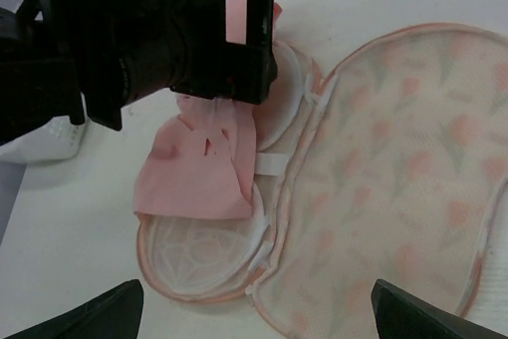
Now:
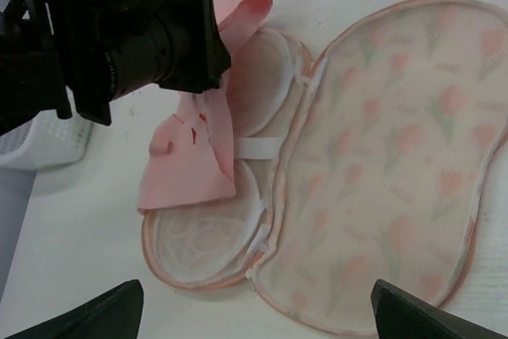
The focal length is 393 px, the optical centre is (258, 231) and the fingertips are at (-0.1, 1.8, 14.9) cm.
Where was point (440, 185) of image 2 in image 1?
[448, 216]
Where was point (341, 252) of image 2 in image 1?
[345, 276]
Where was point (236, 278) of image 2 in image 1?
[235, 294]
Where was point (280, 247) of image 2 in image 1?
[282, 266]
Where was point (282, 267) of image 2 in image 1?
[283, 286]
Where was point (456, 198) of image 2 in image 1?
[464, 230]
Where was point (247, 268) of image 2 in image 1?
[247, 285]
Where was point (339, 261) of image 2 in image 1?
[342, 285]
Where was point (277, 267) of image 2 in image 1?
[278, 286]
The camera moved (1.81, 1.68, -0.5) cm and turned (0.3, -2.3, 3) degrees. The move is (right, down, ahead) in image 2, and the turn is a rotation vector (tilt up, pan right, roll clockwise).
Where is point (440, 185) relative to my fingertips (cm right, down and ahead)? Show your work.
Same point in image 1: (448, 216)
Lens distortion: small
Corrected for the turn = (448, 216) rotated by (-0.3, 2.3, -3) degrees = (467, 207)
Disparity in x = 467 − 440 = 27 px
Pixels from centre = 467 − 258 = 209 px
Depth = (focal length × move right − pixels from centre × move ahead) ÷ disparity = (393 × 1.81 − 209 × (-0.5)) ÷ 27 = (711.33 − (-104.5)) ÷ 27 = 815.83 ÷ 27 = 30.2 cm
Right of the camera = (x − centre x) × depth ÷ focal length = (440 − 258) × 30.2 ÷ 393 = 14.0 cm
Down from the camera = (y − centre y) × depth ÷ focal length = (185 − 231) × 30.2 ÷ 393 = -3.5 cm
Offset = (right, down, depth) − fingertips = (14.0, -3.5, 30.2) − (-0.1, 1.8, 14.9) = (14.1, -5.3, 15.3) cm
Between the fingers? no
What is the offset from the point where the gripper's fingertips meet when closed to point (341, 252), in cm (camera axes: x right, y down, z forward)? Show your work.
Same point in image 1: (345, 276)
Lens distortion: small
Corrected for the turn = (345, 276) rotated by (-0.3, 2.3, -3) degrees = (364, 273)
Disparity in x = 364 − 341 = 23 px
Pixels from centre = 364 − 258 = 106 px
Depth = (focal length × move right − pixels from centre × move ahead) ÷ disparity = (393 × 1.81 − 106 × (-0.5)) ÷ 23 = (711.33 − (-53)) ÷ 23 = 764.33 ÷ 23 = 33.2 cm
Right of the camera = (x − centre x) × depth ÷ focal length = (341 − 258) × 33.2 ÷ 393 = 7.0 cm
Down from the camera = (y − centre y) × depth ÷ focal length = (252 − 231) × 33.2 ÷ 393 = 1.8 cm
Offset = (right, down, depth) − fingertips = (7.0, 1.8, 33.2) − (-0.1, 1.8, 14.9) = (7.1, 0.0, 18.3) cm
Between the fingers? no
